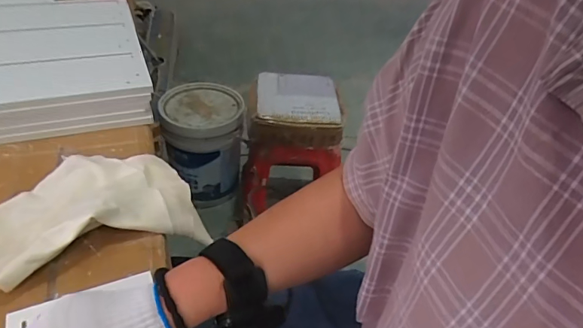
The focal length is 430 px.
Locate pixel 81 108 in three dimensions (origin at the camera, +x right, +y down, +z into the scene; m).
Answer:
(-0.307, -0.081, 0.623)

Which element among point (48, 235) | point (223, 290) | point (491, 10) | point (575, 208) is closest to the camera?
point (575, 208)

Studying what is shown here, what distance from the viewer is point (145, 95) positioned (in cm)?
64.9

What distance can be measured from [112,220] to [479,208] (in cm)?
37.9

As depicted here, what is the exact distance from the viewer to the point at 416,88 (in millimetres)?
261

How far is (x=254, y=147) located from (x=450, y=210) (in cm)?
111.4

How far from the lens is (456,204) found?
0.234 m

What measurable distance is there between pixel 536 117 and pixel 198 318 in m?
0.272

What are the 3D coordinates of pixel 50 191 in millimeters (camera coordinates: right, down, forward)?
(-290, 33, 513)

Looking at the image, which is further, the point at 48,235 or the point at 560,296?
the point at 48,235

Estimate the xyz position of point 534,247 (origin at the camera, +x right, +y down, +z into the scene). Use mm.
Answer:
(111, 38, 194)

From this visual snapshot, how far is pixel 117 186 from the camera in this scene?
0.507 m

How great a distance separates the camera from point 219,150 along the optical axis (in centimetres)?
160.8

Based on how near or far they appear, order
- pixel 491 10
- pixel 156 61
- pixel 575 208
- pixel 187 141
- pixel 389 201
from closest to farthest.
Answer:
pixel 575 208 → pixel 491 10 → pixel 389 201 → pixel 187 141 → pixel 156 61

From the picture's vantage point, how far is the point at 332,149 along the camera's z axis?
135.2 centimetres

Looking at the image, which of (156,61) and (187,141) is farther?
(156,61)

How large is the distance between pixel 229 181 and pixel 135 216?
4.037 ft

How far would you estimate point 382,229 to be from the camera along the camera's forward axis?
12.52 inches

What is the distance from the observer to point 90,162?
0.551 meters

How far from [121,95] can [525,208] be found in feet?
1.900

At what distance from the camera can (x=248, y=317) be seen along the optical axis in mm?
364

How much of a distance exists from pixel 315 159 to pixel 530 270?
1229 mm
